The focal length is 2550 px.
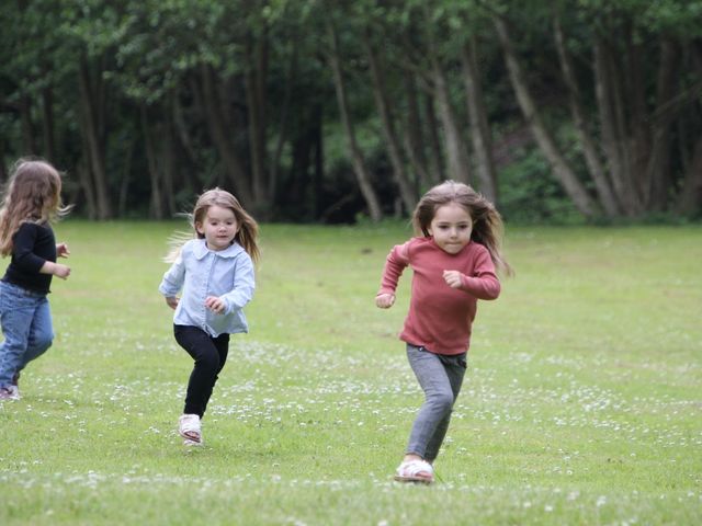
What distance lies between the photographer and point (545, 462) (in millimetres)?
20156

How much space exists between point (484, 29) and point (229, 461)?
2301 inches

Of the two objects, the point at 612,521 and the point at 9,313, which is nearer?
the point at 612,521

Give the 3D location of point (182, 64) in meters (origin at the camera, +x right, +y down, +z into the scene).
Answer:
(-4.57, -5.40, 69.19)

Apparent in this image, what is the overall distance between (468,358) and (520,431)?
10316 mm

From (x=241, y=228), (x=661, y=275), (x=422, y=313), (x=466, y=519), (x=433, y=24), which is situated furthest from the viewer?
(x=433, y=24)

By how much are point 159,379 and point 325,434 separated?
22.0 ft

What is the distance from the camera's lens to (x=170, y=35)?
7381cm

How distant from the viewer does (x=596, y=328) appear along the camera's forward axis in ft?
135

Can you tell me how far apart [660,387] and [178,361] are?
5897 mm

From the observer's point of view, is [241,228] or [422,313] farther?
[241,228]

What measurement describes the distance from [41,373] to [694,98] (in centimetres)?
5108

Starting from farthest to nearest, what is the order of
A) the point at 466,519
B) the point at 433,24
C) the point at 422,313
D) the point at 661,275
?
the point at 433,24 > the point at 661,275 > the point at 422,313 > the point at 466,519

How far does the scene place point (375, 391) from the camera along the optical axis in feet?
88.7

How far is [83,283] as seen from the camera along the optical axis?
2026 inches

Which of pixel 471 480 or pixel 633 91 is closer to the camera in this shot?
pixel 471 480

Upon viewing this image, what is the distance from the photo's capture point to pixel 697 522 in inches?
533

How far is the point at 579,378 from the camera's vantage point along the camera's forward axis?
30.6m

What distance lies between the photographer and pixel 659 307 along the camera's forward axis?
4572 cm

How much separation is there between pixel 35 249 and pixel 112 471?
17.3ft

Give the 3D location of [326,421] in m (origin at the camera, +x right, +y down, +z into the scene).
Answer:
(-0.22, 1.41, 22.72)

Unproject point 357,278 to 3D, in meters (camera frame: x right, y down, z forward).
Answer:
(0.13, 0.34, 54.31)

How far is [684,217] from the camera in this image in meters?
73.7
